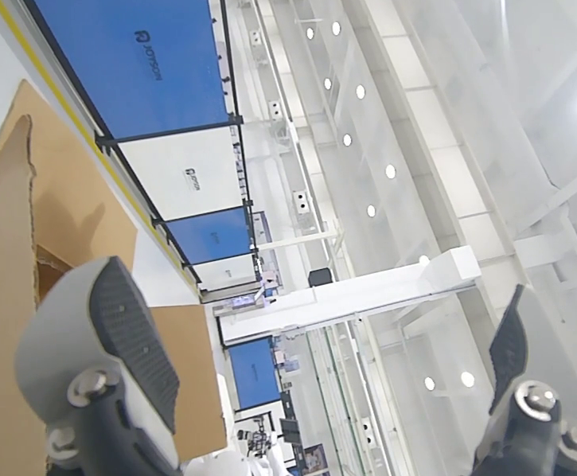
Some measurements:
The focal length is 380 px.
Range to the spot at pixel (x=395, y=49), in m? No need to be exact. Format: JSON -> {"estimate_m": 6.20}
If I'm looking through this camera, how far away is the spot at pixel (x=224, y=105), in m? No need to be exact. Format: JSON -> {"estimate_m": 3.00}
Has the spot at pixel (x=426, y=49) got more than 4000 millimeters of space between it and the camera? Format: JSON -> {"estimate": true}
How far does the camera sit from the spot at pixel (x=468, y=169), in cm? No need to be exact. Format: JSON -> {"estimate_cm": 554}
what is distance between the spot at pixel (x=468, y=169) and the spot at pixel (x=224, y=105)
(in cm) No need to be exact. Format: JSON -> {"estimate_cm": 405}
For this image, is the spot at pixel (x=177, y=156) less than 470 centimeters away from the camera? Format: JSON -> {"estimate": true}
